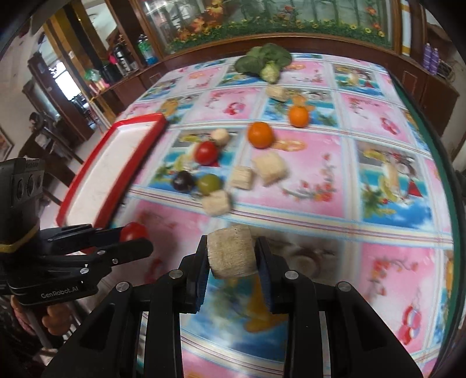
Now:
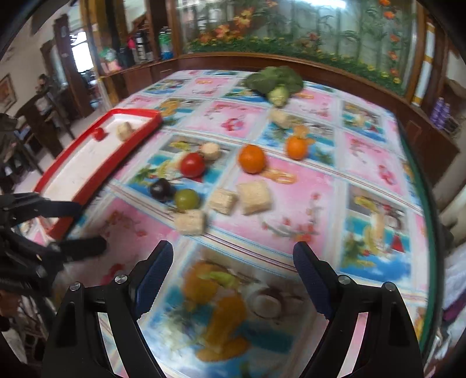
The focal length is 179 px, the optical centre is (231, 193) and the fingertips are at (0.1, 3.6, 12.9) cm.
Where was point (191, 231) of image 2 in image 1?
[219, 211]
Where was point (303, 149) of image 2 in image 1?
[305, 116]
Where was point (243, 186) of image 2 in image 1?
[258, 160]
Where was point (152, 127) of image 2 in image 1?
[159, 128]
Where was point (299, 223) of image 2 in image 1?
[317, 183]
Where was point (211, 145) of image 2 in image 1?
[219, 131]
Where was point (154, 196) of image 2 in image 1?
[178, 189]
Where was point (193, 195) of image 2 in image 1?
[214, 178]
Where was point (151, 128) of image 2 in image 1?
[159, 129]
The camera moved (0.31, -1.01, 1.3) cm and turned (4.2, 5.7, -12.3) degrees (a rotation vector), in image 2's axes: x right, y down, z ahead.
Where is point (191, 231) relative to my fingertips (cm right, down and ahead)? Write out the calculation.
Same point in image 1: (219, 211)
Lens distortion: too large to triangulate
Depth ≈ 16.5 cm
Right of the camera = (x − centre x) × depth ÷ focal length = (191 − 231) × 16.5 ÷ 179 = -3.7 cm
Down from the camera = (y − centre y) × depth ÷ focal length = (231 − 193) × 16.5 ÷ 179 = 3.5 cm
Offset = (right, down, depth) − fingertips = (-3.7, 3.5, 16.5) − (0.1, 3.6, 12.9) = (-3.8, -0.1, 3.6) cm
Between the fingers? no
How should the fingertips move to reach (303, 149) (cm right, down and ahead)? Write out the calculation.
Same point in image 1: (305, 116)
Lens distortion: too large to triangulate
Depth ≈ 21.8 cm
Right of the camera ≈ 9.4 cm
Down from the camera ≈ -5.9 cm
Offset = (right, down, depth) − fingertips = (9.4, -5.9, 21.8) − (0.1, 3.6, 12.9) = (9.3, -9.5, 8.9) cm
Between the fingers? no
